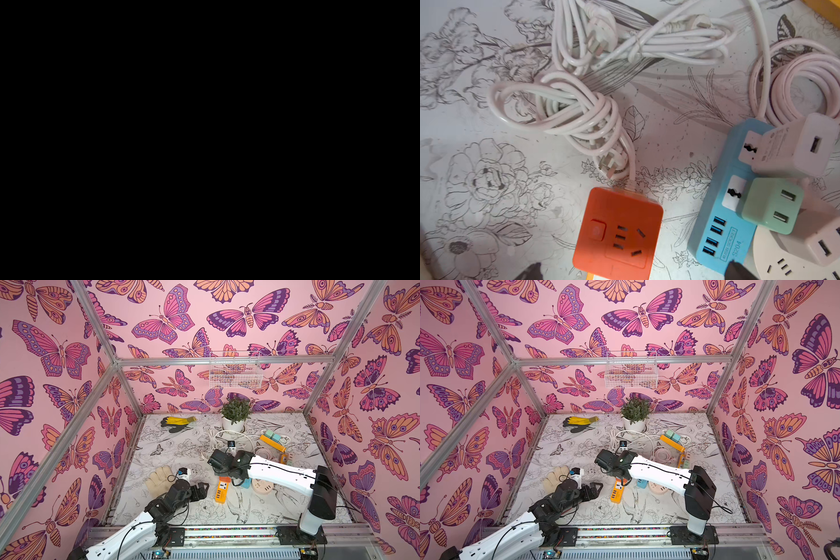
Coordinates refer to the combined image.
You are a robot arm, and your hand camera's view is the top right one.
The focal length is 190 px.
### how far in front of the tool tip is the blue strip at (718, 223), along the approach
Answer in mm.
approx. 95 mm

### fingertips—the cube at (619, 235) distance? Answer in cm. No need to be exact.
approx. 5 cm

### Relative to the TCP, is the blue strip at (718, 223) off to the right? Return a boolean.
true

